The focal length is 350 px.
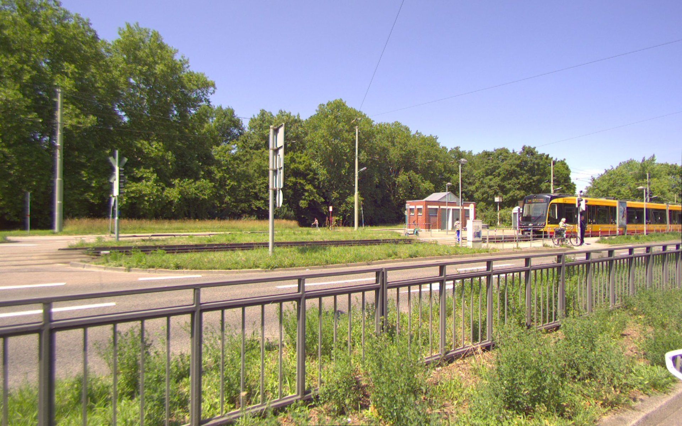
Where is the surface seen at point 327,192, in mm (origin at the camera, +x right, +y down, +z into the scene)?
(-2752, -3762, 59212)

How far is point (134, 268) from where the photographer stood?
10059mm

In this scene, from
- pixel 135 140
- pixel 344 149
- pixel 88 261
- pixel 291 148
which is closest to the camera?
pixel 88 261

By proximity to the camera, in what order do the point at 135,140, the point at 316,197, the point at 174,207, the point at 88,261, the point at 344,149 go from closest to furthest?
the point at 88,261 < the point at 135,140 < the point at 174,207 < the point at 316,197 < the point at 344,149

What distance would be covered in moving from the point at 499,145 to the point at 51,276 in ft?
258

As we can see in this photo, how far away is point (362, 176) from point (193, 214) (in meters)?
32.0

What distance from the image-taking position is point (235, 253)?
11.7 meters

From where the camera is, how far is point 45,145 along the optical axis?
32.7 metres

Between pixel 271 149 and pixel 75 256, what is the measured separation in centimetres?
752

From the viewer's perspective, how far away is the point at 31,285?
7562 mm

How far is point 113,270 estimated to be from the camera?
9.76 meters

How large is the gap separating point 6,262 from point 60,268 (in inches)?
83.4

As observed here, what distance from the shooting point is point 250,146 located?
62.7 meters

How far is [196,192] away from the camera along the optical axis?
136ft

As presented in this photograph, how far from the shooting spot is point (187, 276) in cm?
905

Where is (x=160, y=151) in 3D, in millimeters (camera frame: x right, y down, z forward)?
(-20396, -6861, 38890)

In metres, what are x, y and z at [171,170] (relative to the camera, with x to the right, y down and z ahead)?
(-20.96, -5.31, 42.49)

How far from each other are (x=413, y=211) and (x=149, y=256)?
32.0 metres

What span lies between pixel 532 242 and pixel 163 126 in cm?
4159

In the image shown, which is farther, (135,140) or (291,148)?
(291,148)

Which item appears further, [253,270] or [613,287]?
[253,270]

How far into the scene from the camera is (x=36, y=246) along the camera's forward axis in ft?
50.1

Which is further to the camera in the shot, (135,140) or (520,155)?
(520,155)
